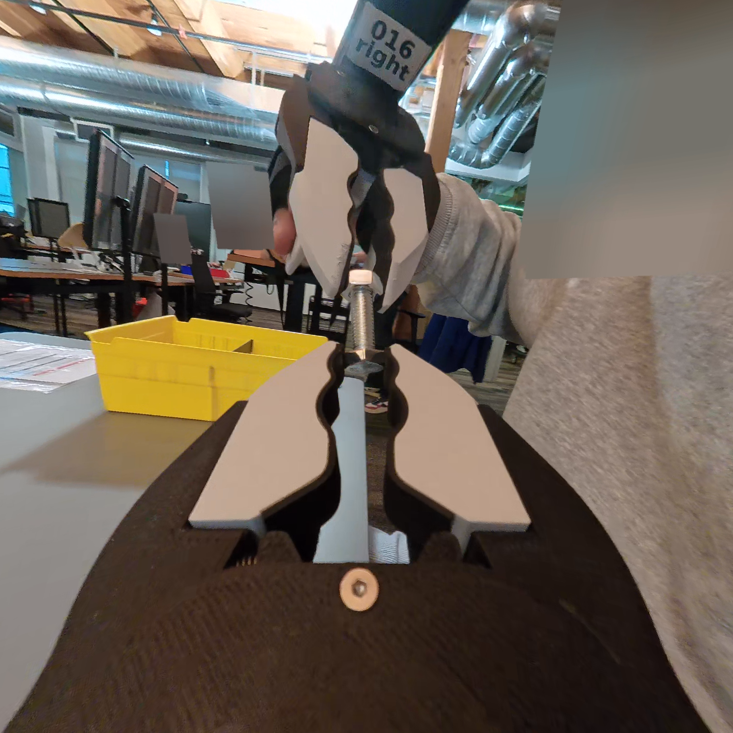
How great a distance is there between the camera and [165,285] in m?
1.392

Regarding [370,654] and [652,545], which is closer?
[370,654]

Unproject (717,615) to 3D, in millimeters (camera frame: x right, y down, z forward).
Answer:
(154, 109, 142)

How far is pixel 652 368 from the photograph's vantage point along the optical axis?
212 millimetres

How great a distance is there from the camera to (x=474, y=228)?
1.030 ft

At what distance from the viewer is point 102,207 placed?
95.4 cm

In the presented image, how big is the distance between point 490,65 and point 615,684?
3126mm

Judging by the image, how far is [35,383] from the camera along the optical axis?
0.466m

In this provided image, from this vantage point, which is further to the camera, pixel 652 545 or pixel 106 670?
pixel 652 545

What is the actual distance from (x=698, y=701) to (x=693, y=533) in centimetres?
7.1

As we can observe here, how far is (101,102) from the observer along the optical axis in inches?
180.19

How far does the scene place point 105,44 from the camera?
418.1cm

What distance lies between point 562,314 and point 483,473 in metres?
0.248

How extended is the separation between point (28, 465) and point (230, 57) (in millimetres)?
5303

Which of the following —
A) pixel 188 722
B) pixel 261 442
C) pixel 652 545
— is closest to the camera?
pixel 188 722

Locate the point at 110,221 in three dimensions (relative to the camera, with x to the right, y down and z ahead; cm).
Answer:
(-80.1, -45.3, 101.4)

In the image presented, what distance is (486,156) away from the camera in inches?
143.44

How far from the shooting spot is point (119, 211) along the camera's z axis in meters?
1.050

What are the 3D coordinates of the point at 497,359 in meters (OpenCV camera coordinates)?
(1.569, -0.082, 3.886)

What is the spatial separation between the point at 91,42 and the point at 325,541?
6.853 metres

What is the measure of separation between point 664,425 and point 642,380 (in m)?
0.034

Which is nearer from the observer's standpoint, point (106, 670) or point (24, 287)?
point (106, 670)

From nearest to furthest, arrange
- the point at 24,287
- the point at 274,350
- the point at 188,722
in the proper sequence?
the point at 188,722 → the point at 274,350 → the point at 24,287
